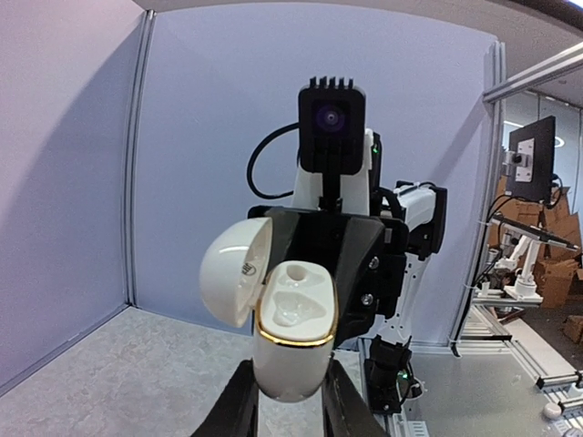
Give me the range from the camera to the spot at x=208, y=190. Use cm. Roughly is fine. 84cm
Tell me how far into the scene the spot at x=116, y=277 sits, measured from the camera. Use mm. 850mm
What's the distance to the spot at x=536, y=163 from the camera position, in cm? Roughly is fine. 60cm
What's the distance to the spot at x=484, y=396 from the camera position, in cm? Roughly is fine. 55cm
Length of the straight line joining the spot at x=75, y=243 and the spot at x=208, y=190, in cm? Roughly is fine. 39cm
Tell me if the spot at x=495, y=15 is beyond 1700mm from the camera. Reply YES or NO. NO
